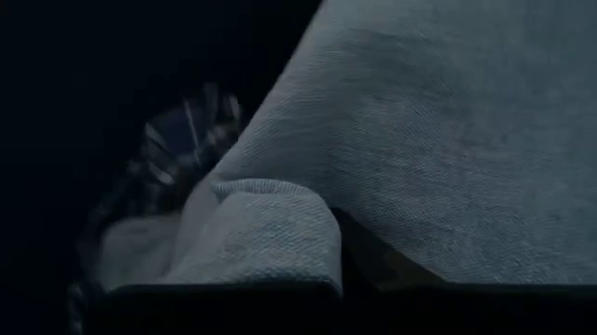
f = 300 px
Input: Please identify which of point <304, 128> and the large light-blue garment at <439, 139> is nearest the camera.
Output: Point <304, 128>.
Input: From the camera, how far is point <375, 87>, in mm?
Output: About 131 mm.
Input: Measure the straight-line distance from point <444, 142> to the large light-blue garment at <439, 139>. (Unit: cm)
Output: About 0.3 cm.
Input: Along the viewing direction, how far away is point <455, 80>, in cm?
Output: About 14.6 cm.
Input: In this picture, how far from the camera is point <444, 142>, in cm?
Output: About 13.9 cm.
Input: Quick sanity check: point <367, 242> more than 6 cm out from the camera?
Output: Yes.
